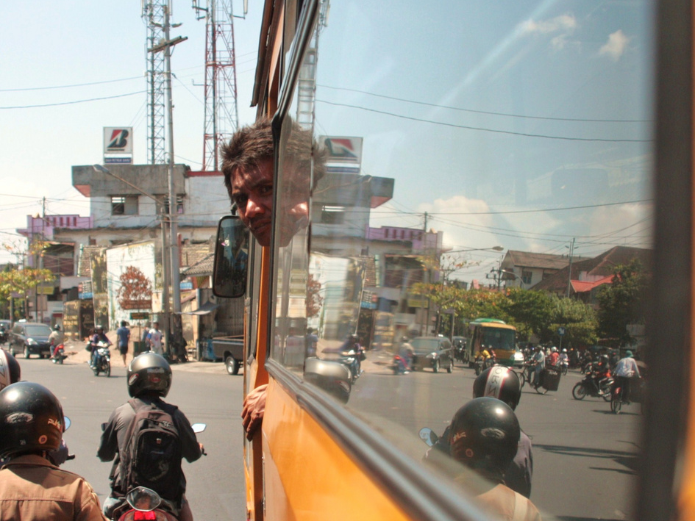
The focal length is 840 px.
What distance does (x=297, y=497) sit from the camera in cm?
163

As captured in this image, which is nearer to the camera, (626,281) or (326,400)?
(626,281)

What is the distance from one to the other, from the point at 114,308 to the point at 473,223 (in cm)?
4036

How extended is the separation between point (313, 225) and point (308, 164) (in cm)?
16

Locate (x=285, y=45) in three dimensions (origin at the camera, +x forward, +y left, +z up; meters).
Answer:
(2.37, 0.18, 0.61)

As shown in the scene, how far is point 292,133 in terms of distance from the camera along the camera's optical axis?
2116mm

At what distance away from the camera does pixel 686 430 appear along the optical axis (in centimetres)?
40

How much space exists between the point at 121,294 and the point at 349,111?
129 ft

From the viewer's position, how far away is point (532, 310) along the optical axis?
0.66 meters

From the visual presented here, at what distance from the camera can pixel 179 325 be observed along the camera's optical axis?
28.9 meters

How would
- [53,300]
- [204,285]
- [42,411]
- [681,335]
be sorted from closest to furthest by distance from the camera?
[681,335]
[42,411]
[204,285]
[53,300]

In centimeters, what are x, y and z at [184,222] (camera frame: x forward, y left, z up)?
(4503, 883, 208)

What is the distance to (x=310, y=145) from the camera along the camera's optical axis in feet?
5.61

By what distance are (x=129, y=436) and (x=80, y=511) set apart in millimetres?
1863

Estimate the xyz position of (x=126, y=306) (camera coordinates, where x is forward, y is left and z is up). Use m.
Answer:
(38.95, 10.37, -2.13)

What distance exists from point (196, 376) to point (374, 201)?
2034 centimetres

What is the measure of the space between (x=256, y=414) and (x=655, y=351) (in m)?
2.68

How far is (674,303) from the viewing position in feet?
1.36

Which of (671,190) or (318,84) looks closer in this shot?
(671,190)

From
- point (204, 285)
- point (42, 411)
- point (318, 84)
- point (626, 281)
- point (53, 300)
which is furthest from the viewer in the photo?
point (53, 300)

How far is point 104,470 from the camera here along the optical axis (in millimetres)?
8565

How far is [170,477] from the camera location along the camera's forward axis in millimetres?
4683

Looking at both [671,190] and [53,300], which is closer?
[671,190]
